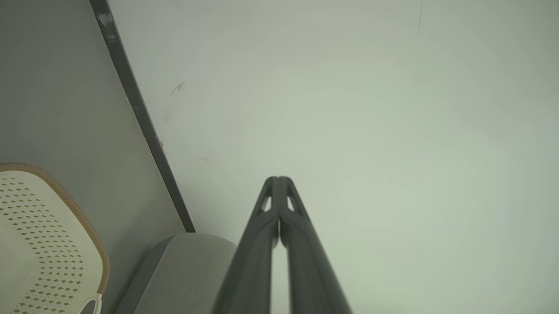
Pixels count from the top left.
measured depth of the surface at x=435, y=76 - 537 mm
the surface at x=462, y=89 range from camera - 538 mm
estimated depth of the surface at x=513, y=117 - 533 mm
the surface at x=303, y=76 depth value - 584 mm
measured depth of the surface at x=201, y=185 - 768 mm
